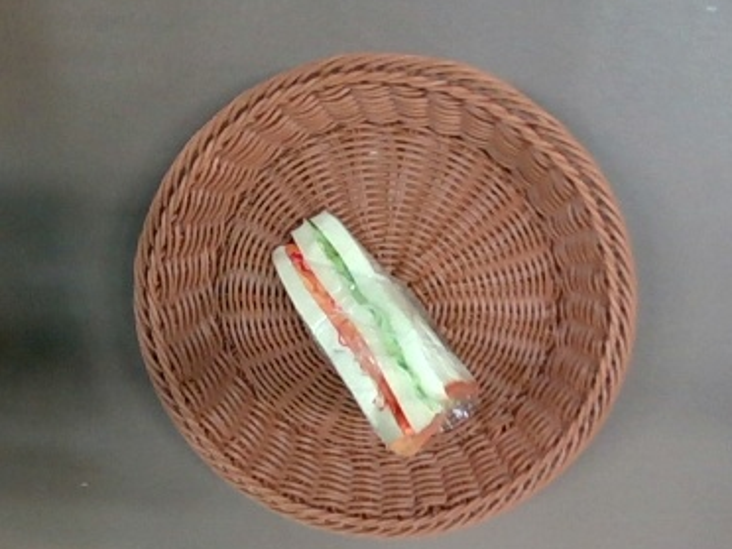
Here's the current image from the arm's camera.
**what is distance of the point at 146,427 to the camera
Report lengths in cm. Answer in a sentence.**
I'd say 53.6 centimeters.

**I want to know how far the point at 673,130 is from the camera. Report lengths in cm. Answer in a sentence.**
That's 46.2 centimeters.

**How long would a straight line from the point at 146,427 to the point at 673,130 be? Report lengths in cm. Tell me briefly.**
Roughly 39.9 centimeters.

**What's the depth to the point at 241,4? Report lengths in cm. Tell me briefly.**
Approximately 46.6 centimeters.

**what depth is the point at 662,270 at
Report lengths in cm. Answer in a sentence.**
It's 48.2 centimeters away.

**How far away from the viewer does the point at 71,48 sit? Report lengths in cm. Tell me briefly.**
Close to 48.0 centimeters.

**Would the point at 614,365 be more than 23 centimeters from the camera in this shot?**
Yes

**Estimate the distance that separates the point at 715,148 and the point at 614,365. Report lengths in cm. Answer in a sentence.**
The distance is about 14.8 centimeters.

